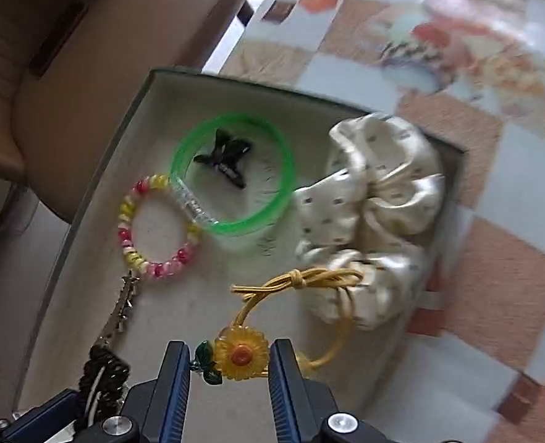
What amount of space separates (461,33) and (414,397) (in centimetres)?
22.8

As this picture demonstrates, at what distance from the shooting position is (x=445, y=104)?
20.7 cm

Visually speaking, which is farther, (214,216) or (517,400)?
(214,216)

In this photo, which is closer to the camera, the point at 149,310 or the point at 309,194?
the point at 309,194

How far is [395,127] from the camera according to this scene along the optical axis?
0.17 meters

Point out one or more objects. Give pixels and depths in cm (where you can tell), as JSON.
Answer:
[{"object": "sunflower hair tie", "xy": [241, 354]}, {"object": "polka-dot scrunchie", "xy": [367, 213], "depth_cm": 17.7}]

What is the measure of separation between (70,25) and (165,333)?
643 millimetres

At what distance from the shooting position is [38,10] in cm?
60.3

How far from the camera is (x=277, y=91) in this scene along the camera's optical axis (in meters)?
0.21

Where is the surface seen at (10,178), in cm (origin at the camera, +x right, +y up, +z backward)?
(-44.0, 8.4, -53.4)

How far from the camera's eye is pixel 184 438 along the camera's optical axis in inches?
8.06

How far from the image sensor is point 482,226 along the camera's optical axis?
18.5cm

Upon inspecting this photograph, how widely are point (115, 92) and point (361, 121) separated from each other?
1.391 feet

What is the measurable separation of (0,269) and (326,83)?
1.43 meters

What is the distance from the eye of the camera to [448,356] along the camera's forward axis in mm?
175

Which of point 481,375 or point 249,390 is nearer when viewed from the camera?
point 481,375

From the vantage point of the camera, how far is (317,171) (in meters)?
0.22

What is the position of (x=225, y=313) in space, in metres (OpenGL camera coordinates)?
(-0.027, -0.054, -0.216)
